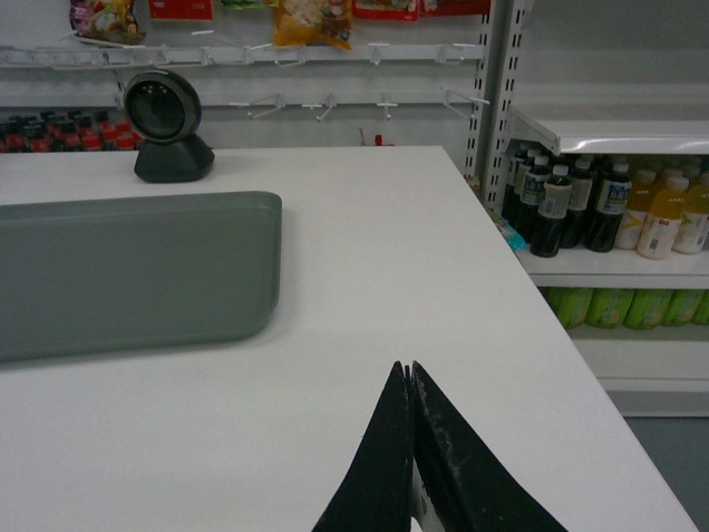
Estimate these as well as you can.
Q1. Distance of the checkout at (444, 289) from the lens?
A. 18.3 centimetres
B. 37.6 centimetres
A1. B

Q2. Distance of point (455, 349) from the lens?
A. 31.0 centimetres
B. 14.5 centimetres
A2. A

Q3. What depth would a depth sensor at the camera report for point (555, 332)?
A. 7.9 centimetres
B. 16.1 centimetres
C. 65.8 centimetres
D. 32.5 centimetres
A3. D

